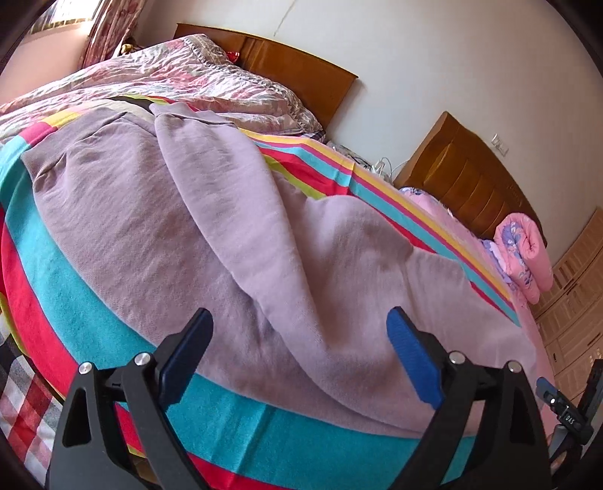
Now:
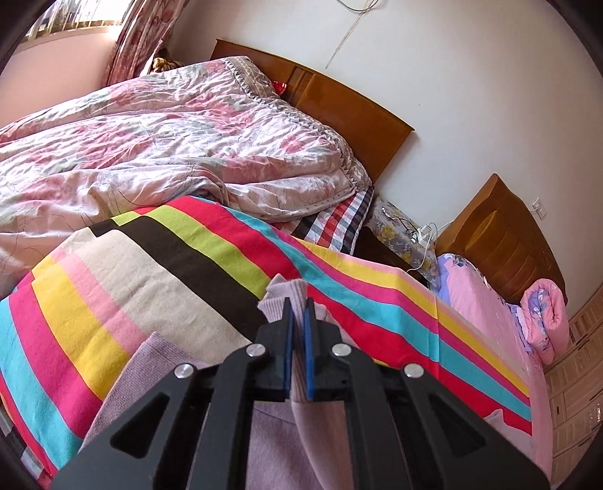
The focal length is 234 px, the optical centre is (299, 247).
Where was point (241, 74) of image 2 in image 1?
[197, 48]
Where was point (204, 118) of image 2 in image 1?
[166, 84]
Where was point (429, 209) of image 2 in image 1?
[383, 149]
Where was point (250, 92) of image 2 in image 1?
[206, 62]
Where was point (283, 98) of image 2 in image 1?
[237, 64]
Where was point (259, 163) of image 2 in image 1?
[205, 100]
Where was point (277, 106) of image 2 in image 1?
[230, 70]
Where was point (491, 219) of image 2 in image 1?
[446, 152]
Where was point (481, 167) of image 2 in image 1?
[431, 107]
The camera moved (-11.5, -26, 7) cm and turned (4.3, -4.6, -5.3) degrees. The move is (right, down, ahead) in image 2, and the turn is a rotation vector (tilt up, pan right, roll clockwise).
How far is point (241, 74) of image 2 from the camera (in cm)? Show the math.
Match in image 1: (197, 48)
Lens distortion: too large to triangulate
Estimated depth: about 104.3 cm
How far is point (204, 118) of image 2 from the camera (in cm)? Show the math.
Match in image 1: (166, 84)
Lens distortion: too large to triangulate
Estimated depth: about 90.0 cm
